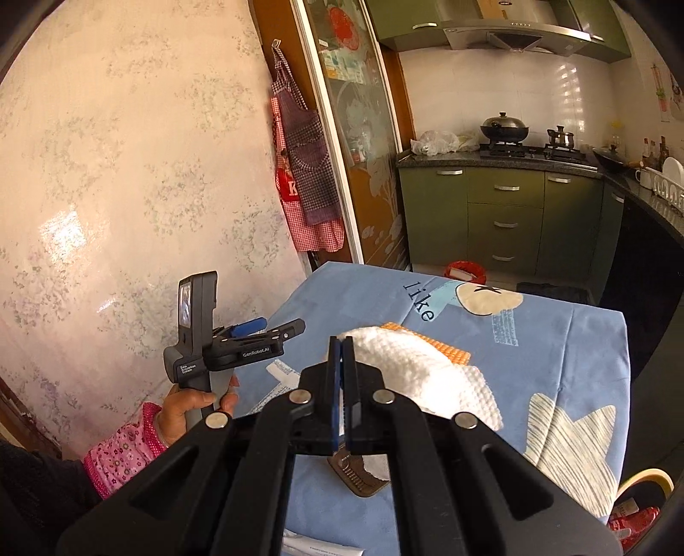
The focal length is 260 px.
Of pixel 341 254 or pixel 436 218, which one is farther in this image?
pixel 436 218

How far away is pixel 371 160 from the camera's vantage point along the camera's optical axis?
122.5 centimetres

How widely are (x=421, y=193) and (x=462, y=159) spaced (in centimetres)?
33.2

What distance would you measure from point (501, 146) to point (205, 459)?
1.794 m

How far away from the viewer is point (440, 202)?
142.2 cm

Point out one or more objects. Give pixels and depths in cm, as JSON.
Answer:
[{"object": "red bin", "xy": [464, 270], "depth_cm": 147.5}, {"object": "white paper towel", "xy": [423, 372], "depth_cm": 12.1}, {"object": "blue tablecloth", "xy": [556, 342], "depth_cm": 28.0}]

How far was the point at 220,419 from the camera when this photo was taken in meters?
0.062

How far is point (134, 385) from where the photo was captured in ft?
2.156

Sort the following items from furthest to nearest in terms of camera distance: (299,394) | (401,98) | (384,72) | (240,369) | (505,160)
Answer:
(401,98)
(384,72)
(505,160)
(240,369)
(299,394)

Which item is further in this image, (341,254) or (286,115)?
(341,254)

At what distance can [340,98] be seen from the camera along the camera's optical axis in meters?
0.950

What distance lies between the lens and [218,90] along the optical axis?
2.485 feet

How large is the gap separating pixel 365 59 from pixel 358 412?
5.373 ft

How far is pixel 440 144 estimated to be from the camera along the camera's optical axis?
1458 millimetres

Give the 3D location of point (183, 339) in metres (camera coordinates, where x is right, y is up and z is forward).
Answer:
(-0.180, -0.068, 0.260)

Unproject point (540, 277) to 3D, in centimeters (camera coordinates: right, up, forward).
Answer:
(125.3, 1.9, 128.2)

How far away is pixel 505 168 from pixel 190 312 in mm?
1505

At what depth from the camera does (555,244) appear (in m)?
1.130
